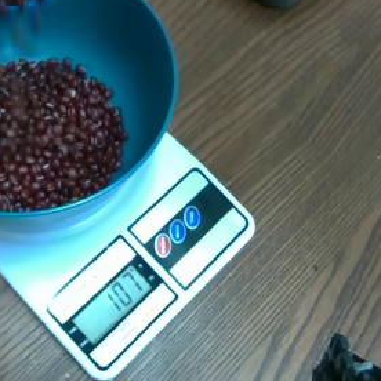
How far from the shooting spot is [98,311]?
276 mm

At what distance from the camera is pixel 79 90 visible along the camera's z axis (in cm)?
29.0

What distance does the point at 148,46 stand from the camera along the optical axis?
275mm

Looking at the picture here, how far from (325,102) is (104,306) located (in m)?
0.247

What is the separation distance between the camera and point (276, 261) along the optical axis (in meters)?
0.332

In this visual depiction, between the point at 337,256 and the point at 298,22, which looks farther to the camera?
the point at 298,22

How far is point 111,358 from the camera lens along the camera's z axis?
0.267 meters

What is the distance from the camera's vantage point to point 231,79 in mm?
386

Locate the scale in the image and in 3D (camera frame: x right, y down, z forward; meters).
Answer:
[142,286], at (-0.031, 0.062, 0.288)

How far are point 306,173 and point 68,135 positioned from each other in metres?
0.189

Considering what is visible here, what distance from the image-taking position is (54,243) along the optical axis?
11.04 inches

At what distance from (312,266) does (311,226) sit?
0.099 ft

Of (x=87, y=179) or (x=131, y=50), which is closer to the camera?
(x=87, y=179)

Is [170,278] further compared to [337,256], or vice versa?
[337,256]

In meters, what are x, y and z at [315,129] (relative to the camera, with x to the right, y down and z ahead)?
(0.097, -0.048, 0.383)

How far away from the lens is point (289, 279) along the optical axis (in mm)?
329

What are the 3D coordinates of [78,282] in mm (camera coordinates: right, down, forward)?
(-72, 59, 277)

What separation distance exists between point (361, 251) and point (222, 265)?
10.8cm
